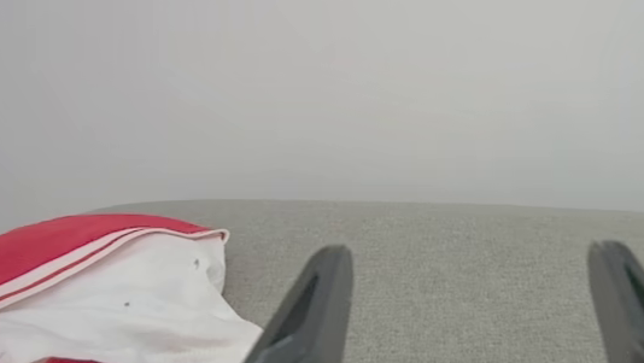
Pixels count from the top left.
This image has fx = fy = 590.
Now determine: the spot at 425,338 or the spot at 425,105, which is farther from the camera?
The farther one is the spot at 425,105.
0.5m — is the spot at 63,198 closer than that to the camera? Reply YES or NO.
NO
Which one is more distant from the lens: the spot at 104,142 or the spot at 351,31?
The spot at 104,142 is the more distant one.
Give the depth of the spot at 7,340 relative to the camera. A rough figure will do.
0.29m or so.
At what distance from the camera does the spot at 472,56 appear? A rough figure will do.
Close to 0.56m.
